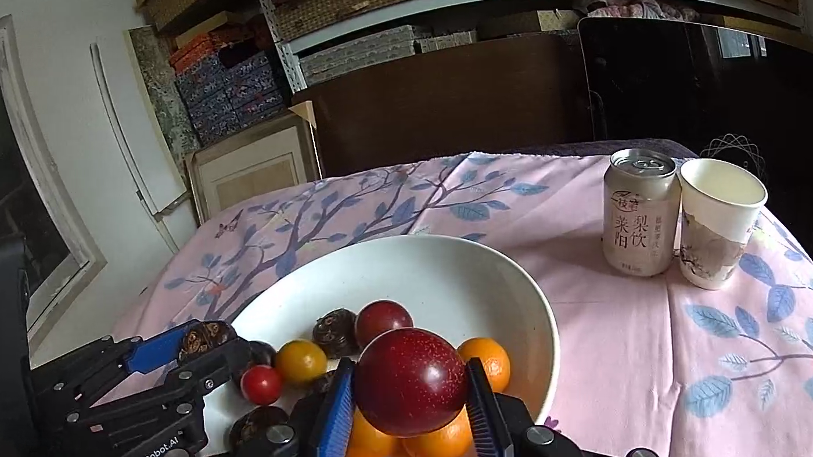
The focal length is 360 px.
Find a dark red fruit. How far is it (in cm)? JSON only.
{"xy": [410, 383], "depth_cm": 10.4}
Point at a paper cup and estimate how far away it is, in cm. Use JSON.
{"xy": [704, 231], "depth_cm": 18.8}
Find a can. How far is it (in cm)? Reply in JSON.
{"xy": [640, 181], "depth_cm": 20.7}
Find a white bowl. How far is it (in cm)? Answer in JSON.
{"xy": [459, 288], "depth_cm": 28.2}
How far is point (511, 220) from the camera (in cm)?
35.5
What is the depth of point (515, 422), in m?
0.08
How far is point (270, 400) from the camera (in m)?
0.21
